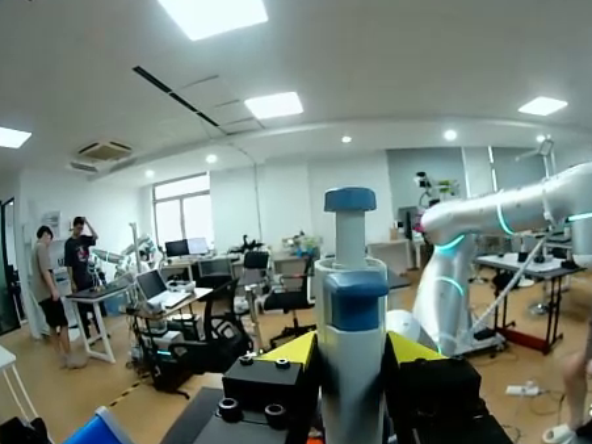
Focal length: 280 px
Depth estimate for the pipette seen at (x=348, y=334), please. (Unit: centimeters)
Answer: 8.0 centimeters
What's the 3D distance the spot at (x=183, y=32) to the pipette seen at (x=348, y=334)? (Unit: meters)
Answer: 2.190 meters
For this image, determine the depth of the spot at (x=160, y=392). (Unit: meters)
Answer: 1.855 meters
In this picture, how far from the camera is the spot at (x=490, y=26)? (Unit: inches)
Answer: 54.8 inches
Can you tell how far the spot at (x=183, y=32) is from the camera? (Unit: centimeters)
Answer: 153.9 centimeters
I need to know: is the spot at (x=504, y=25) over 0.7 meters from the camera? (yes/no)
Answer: yes
